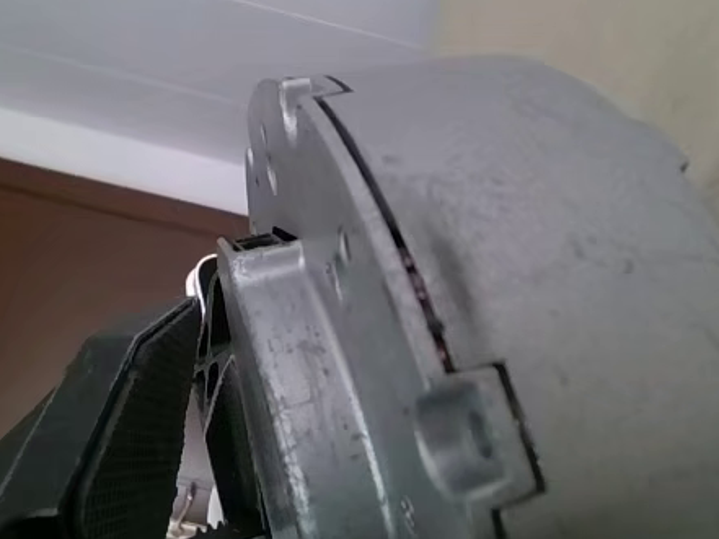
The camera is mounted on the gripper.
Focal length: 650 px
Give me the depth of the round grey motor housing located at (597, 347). approx. 5.7 centimeters
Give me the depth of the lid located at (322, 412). approx. 6.9 centimeters
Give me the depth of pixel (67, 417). approx. 6.7 centimeters
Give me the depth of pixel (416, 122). approx. 6.9 centimeters
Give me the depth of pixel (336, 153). approx. 6.4 centimeters
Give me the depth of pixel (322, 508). approx. 6.7 centimeters
